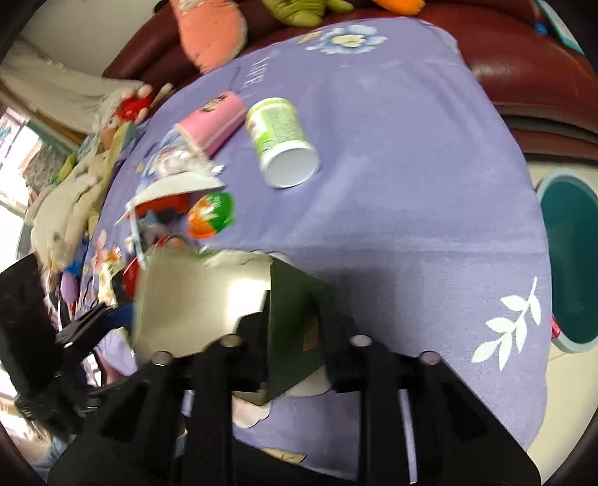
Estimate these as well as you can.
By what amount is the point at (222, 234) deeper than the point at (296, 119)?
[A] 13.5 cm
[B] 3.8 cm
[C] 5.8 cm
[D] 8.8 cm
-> B
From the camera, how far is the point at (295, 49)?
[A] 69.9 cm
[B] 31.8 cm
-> B
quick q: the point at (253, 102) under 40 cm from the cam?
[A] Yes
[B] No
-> A
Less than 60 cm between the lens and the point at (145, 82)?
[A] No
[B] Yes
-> A
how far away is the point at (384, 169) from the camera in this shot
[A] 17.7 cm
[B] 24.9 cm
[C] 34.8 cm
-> A
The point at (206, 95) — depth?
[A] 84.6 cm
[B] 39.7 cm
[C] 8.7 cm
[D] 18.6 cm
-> B
